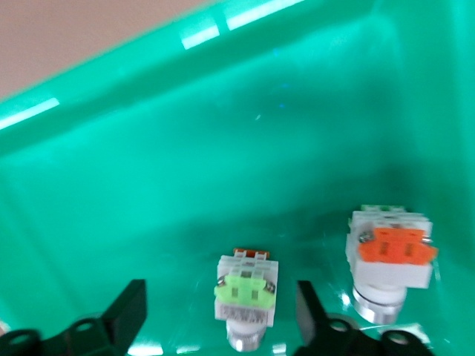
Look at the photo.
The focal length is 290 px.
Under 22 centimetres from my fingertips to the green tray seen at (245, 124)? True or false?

true

